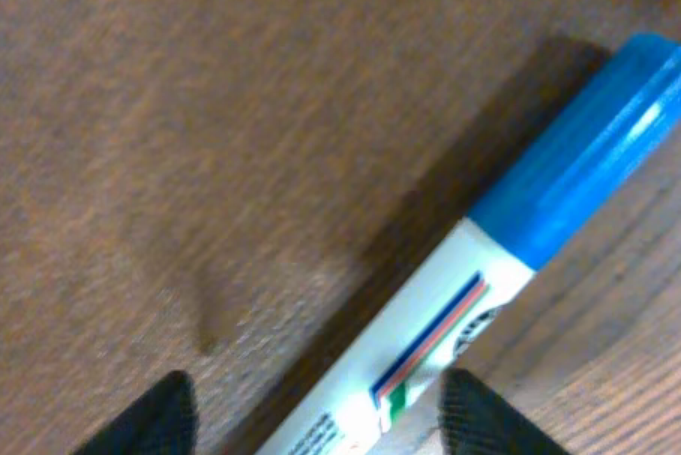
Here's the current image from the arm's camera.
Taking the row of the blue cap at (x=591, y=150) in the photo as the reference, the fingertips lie below it.
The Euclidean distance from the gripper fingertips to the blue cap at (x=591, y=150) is 6.5 cm.
